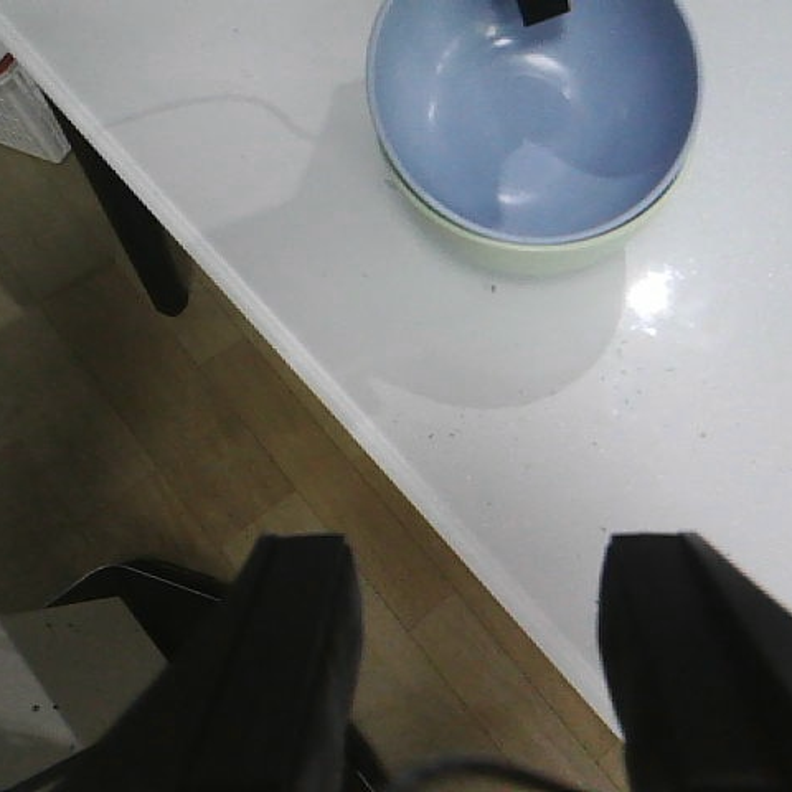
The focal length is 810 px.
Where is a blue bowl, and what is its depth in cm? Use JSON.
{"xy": [540, 132], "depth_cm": 38.9}
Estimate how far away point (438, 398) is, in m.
0.354
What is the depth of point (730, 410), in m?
0.357
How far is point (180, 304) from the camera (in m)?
1.226
